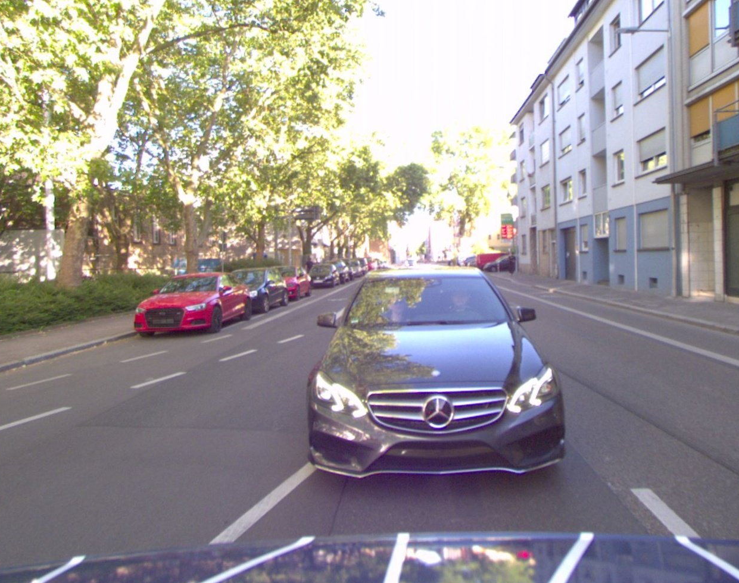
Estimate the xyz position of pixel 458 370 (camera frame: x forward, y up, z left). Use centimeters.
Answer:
(381, -55, -65)

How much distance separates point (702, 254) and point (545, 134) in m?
19.8

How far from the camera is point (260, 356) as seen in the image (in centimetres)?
1004

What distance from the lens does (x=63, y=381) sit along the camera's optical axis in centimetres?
889

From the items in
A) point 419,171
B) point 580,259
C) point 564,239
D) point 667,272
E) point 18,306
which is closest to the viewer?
point 18,306

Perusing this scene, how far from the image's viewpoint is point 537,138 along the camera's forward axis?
118 feet

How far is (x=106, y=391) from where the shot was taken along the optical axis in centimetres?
788

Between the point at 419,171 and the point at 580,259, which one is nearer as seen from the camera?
the point at 580,259

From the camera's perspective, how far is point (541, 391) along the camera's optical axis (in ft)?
11.9

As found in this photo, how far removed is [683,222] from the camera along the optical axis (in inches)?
646

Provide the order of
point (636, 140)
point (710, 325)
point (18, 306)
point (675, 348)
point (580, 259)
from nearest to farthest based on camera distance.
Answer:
point (675, 348)
point (710, 325)
point (18, 306)
point (636, 140)
point (580, 259)

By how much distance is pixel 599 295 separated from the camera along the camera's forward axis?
20.3 metres

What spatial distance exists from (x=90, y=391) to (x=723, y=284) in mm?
15323

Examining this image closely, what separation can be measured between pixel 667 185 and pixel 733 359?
30.1 feet

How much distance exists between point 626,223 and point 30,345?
66.9ft

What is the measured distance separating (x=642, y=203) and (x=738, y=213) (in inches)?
233

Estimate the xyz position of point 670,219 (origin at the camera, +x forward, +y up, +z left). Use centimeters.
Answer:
(1744, 243, -1019)

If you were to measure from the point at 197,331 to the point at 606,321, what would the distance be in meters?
9.82

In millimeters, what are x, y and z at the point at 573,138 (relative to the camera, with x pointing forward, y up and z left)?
(27835, 8203, -11035)

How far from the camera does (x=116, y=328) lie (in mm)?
14687

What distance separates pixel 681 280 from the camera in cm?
1679

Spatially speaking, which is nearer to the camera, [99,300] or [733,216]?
[733,216]

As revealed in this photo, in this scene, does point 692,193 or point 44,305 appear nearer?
point 44,305
